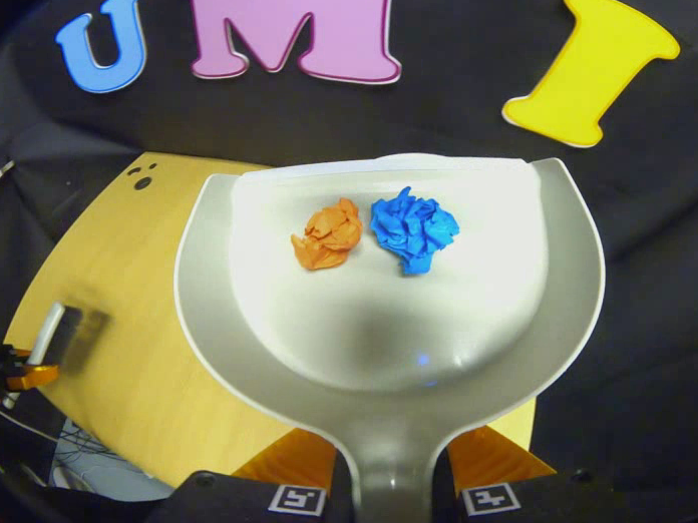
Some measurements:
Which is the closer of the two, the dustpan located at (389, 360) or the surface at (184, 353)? the dustpan located at (389, 360)
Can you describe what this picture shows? A gripper holds a whitish-grey dustpan carrying an orange and a blue crumpled wad over a light wooden table, with large colourful letters on a black backdrop behind it.
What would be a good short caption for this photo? Crumpled wads in a gripper-held dustpan
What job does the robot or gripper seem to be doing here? Collecting crumpled scraps with a dustpan
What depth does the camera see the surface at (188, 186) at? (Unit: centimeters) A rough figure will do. 67 cm
